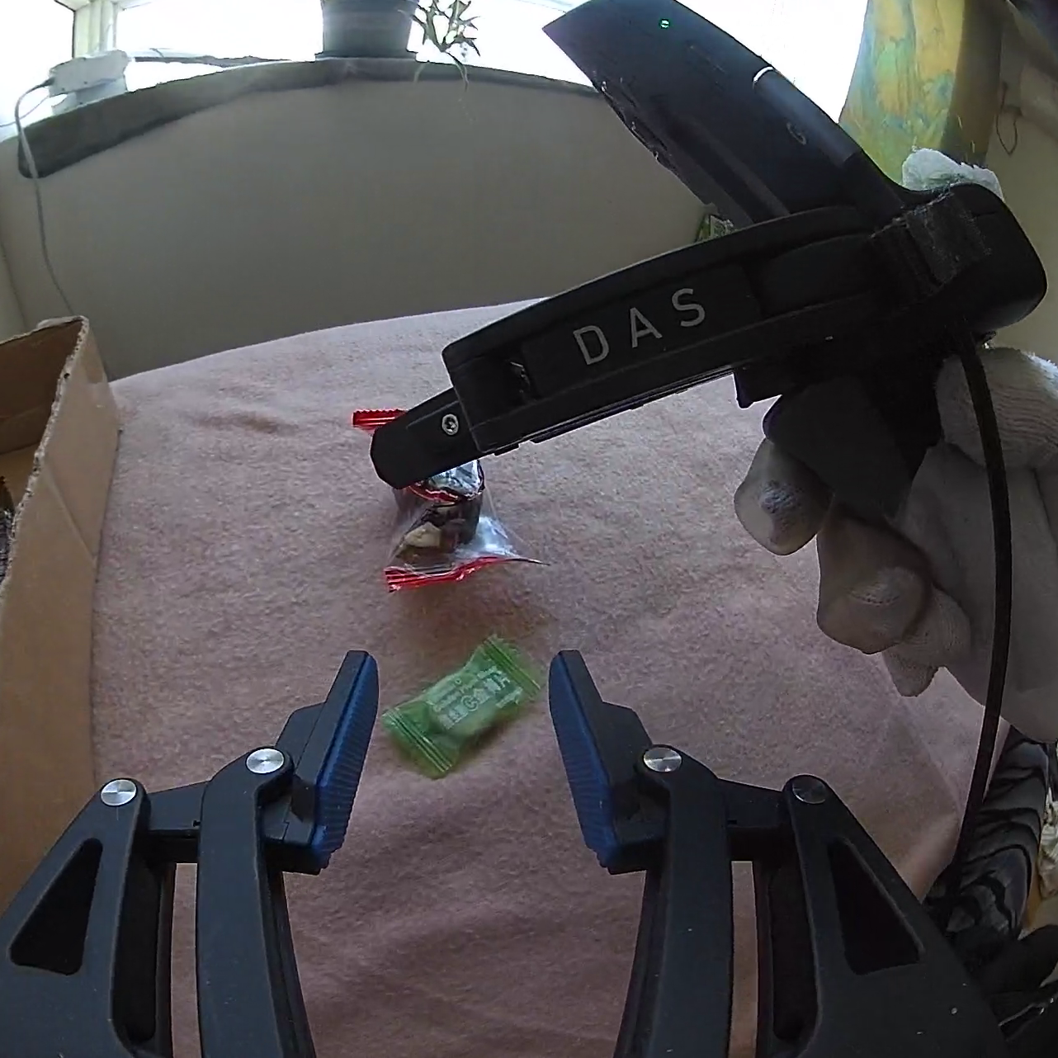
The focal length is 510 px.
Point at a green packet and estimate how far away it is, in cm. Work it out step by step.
Location: (434, 728)
Edge pixels: (442, 678), (484, 735)
Span in pixels = √((484 − 442)² + (735 − 678)²) = 71 px
True span ≈ 2.1 cm
Depth = focal length × true span / span in pixels = 510 × 2.1 / 71 = 15.1 cm
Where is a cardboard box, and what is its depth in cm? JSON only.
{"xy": [59, 445], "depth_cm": 12.8}
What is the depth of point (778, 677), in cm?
16.2
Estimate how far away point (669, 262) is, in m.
0.066
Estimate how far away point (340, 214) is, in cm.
56.2
